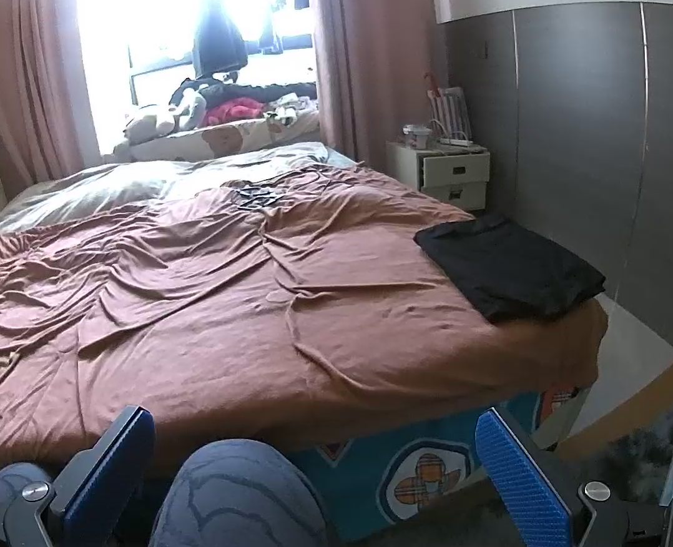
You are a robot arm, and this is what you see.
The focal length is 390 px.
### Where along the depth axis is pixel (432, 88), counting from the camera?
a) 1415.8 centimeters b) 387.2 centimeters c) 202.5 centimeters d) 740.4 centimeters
c) 202.5 centimeters

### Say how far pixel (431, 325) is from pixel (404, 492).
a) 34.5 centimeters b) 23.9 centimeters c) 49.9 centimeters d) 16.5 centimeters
b) 23.9 centimeters

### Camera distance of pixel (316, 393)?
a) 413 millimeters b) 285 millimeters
a) 413 millimeters

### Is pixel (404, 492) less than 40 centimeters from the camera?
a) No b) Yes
a) No

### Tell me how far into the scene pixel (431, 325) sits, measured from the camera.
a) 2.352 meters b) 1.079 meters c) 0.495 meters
c) 0.495 meters

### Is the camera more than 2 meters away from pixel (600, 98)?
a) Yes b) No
b) No

